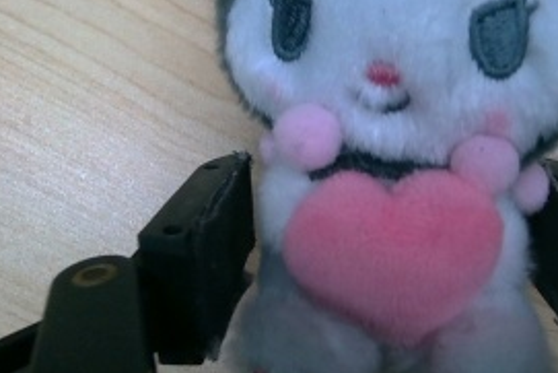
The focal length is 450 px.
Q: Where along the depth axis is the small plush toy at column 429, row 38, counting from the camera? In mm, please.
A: 63 mm from the camera.
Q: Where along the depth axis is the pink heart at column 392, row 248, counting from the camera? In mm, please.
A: 62 mm from the camera.
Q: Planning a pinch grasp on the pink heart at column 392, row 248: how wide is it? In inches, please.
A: The pink heart at column 392, row 248: about 1.1 in.
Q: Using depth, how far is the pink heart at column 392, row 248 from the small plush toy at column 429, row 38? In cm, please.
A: Somewhere around 3.0 cm.
